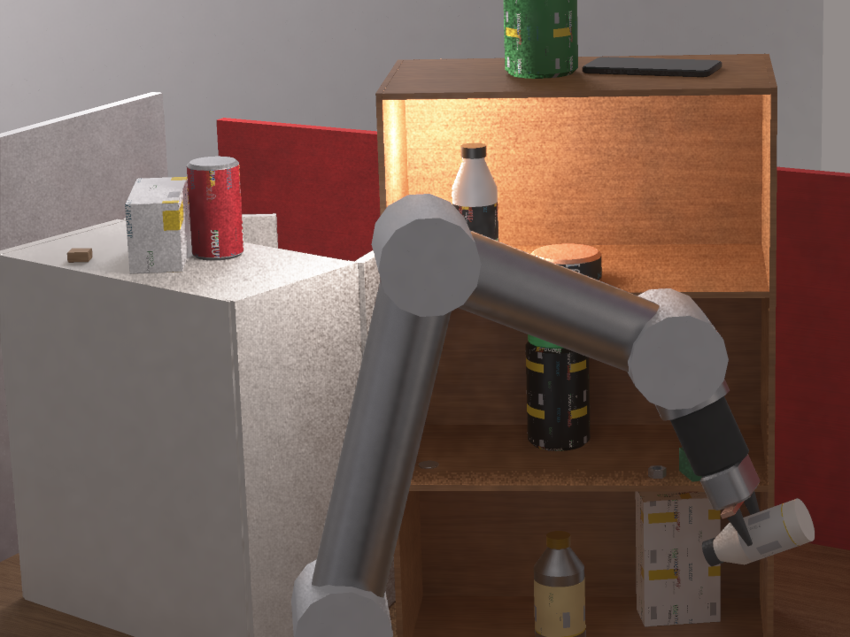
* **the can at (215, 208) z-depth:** 2.93 m
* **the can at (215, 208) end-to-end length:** 0.13 m
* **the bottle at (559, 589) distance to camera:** 2.90 m
